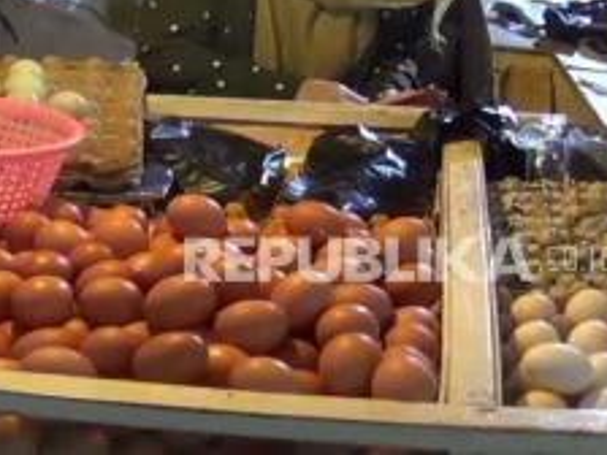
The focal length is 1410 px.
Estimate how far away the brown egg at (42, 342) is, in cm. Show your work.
Opposite edges: (12, 348), (79, 335)
Real size ≈ 6.0 cm
Size in pixels = √((79 - 12)² + (348 - 335)²) = 68 px
Distance from the camera = focal length × real size / size in pixels = 1410 × 6.0 / 68 = 124.4 cm
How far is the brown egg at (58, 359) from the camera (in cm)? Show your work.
Opposite edges: (19, 361), (95, 368)
Real size ≈ 6.4 cm
Size in pixels = √((95 - 19)² + (368 - 361)²) = 76 px
Distance from the camera = focal length × real size / size in pixels = 1410 × 6.4 / 76 = 118.7 cm
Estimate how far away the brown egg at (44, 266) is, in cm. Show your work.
Opposite edges: (15, 263), (72, 265)
Real size ≈ 5.4 cm
Size in pixels = √((72 - 15)² + (265 - 263)²) = 57 px
Distance from the camera = focal length × real size / size in pixels = 1410 × 5.4 / 57 = 133.6 cm
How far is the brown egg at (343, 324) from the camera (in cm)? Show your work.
Opposite edges: (314, 330), (379, 321)
Real size ≈ 5.8 cm
Size in pixels = √((379 - 314)² + (330 - 321)²) = 66 px
Distance from the camera = focal length × real size / size in pixels = 1410 × 5.8 / 66 = 123.9 cm
